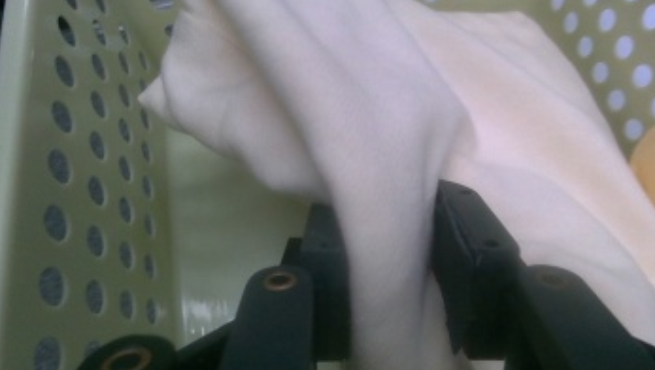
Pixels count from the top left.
Input: Work out how far point <480, 112> is from the basket wall @ <68, 180>.
Options: 0.031 m | 0.124 m | 0.245 m | 0.062 m
Output: 0.124 m
Input: Distance of the basket wall @ <68, 180> from the lens?
Options: 0.055 m | 0.014 m | 0.108 m | 0.028 m
Output: 0.108 m
Input: From where this photo was taken, how far away is point <248, 319>?
Options: 0.062 m | 0.110 m | 0.020 m | 0.036 m
Output: 0.062 m
Input: What's the camera's distance to point <480, 112>?
Options: 0.076 m | 0.246 m | 0.137 m
Output: 0.137 m
